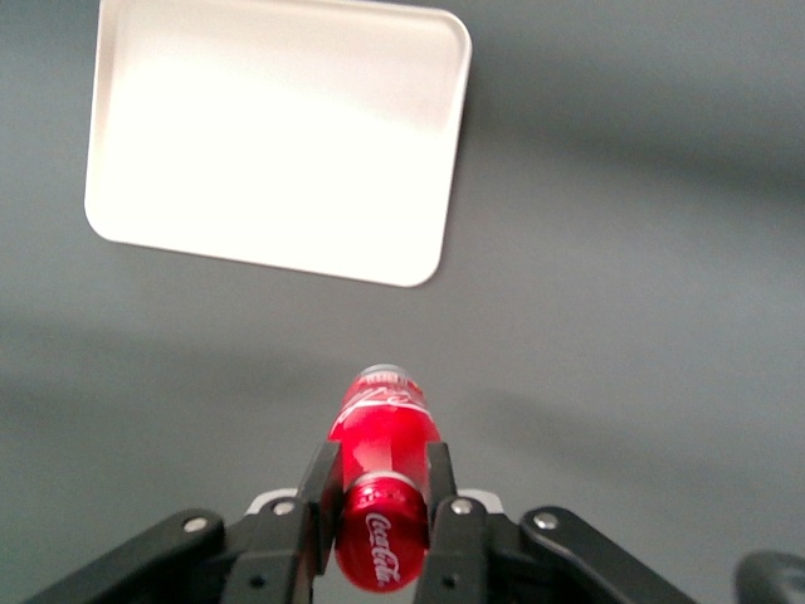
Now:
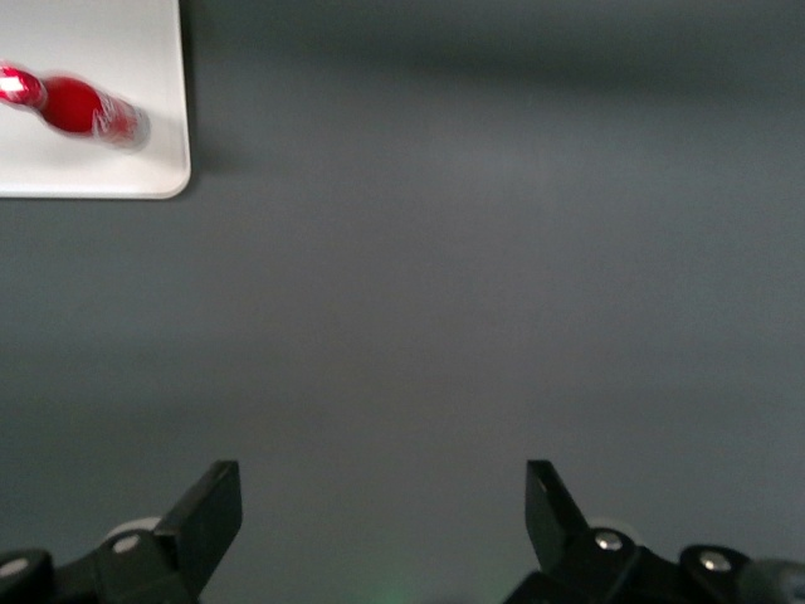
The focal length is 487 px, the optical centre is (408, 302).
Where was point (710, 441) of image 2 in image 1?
out of view
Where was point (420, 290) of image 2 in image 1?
[670, 446]
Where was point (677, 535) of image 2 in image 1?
out of view
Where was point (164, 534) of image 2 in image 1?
on the gripper
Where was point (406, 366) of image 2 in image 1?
[635, 533]
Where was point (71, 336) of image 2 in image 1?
[272, 425]
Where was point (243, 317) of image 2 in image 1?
[458, 440]
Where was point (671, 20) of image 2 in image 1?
out of view
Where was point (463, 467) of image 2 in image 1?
out of view
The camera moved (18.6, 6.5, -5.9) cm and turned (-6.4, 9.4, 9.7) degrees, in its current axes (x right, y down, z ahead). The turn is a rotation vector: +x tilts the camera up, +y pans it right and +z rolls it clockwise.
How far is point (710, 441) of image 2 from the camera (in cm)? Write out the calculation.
Match in image 1: out of view, so can't triangulate
Depth ≈ 69.8 cm
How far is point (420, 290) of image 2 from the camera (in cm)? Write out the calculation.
Match in image 1: (670, 446)
Lens distortion: small
With the camera's turn undone = (670, 446) rotated by (6.4, -9.4, -9.7) degrees = (584, 345)
Parallax in x = 584 - 420 = 164 px
Pixels from centre = 584 - 408 = 176 px
Depth = (focal length · move right - pixels from centre · move ahead) / parallax = (487 · 18.6 - 176 · (-5.9)) / 164 = (9058.2 - (-1038.4)) / 164 = 10096.6 / 164 = 61.6 cm
